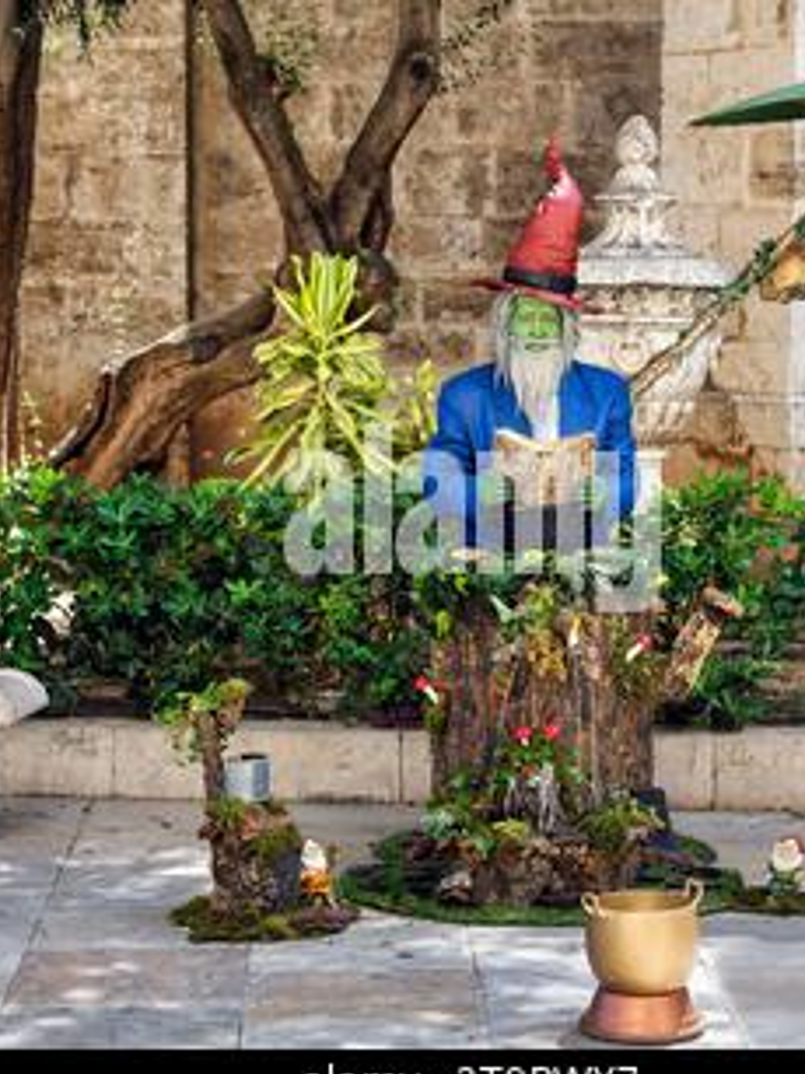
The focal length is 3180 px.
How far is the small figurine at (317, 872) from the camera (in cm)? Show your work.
Edge pixels: (313, 839), (318, 905)
Real size: about 18.5 cm
Apparent size = sqrt((318 - 313)^2 + (905 - 839)^2) = 66 px
Distance from the camera = focal length * real size / apparent size = 3180 * 18.5 / 66 = 891.4 cm
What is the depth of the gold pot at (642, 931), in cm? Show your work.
Edge pixels: (584, 937), (698, 937)
Real size: about 27.2 cm
Apparent size = 698 - 584 = 114 px
Distance from the camera = focal length * real size / apparent size = 3180 * 27.2 / 114 = 758.7 cm
